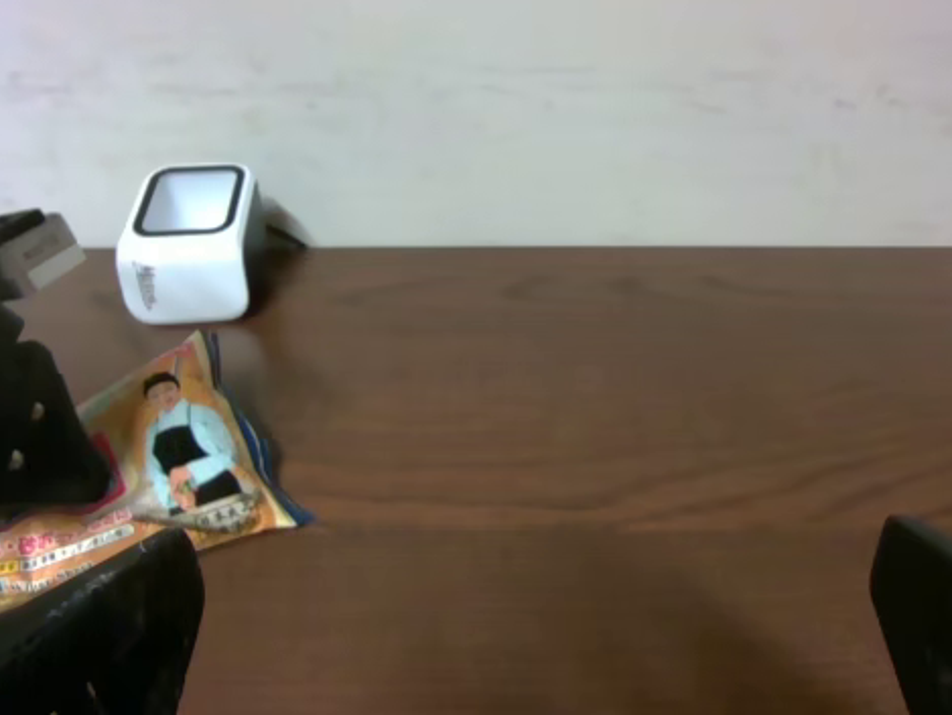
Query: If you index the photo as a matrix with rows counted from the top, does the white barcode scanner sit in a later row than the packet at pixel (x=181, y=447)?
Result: no
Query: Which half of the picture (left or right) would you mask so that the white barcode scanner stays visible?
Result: right
